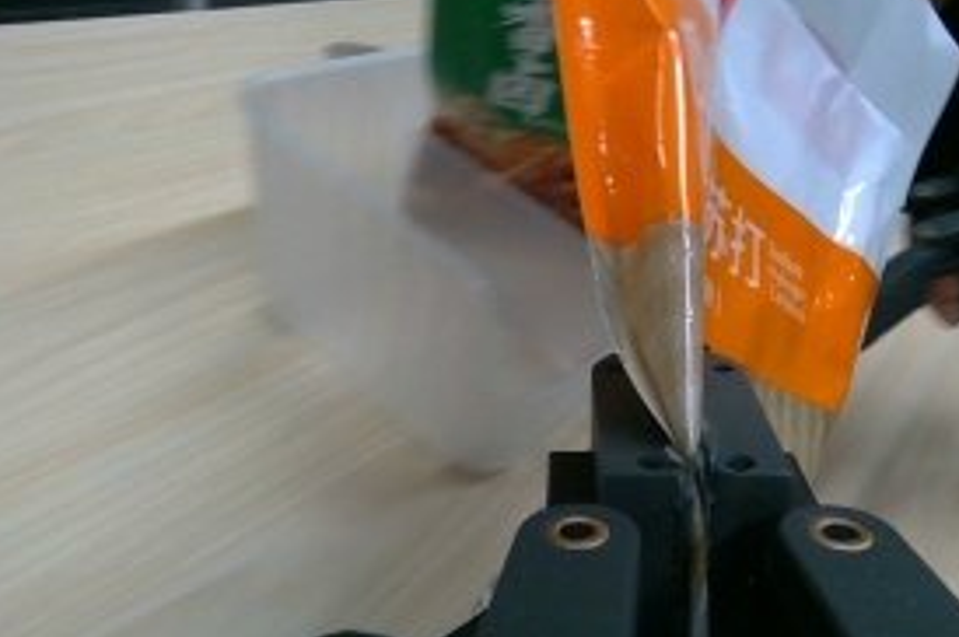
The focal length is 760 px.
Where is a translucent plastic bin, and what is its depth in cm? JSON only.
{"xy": [428, 271], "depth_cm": 22.4}
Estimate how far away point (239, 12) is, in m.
0.494
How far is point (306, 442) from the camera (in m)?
0.266
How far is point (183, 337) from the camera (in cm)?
28.3
